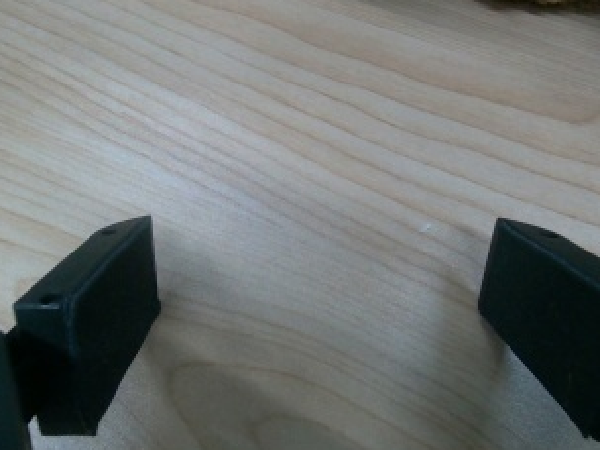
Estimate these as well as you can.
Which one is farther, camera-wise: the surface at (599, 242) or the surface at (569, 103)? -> The surface at (569, 103).
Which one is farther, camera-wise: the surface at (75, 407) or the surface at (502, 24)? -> The surface at (502, 24).
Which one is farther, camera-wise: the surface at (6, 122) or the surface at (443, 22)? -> The surface at (443, 22).
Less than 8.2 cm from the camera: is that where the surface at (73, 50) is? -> No.
